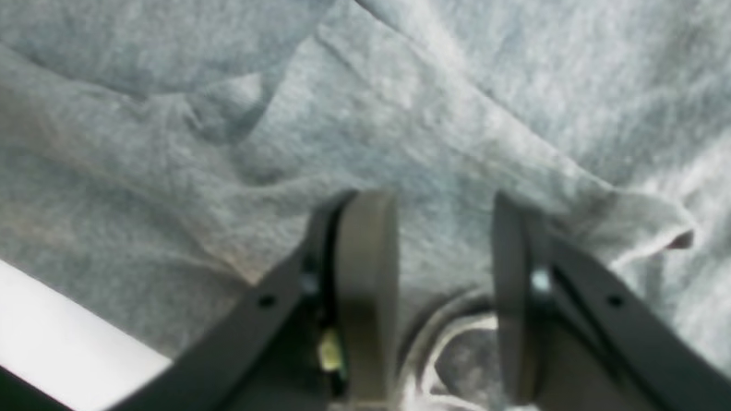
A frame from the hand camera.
need distance the t-shirt at pixel 450,353 to the point at 670,128
(Unit: centimetres) Round it. Number only.
Answer:
10
Depth estimate for the t-shirt at pixel 450,353, please. (Unit: centimetres) Round it. Number only.
Answer:
17
How much distance separates the camera from the point at 320,42 in centimetres? Round it. Number only.
Answer:
21
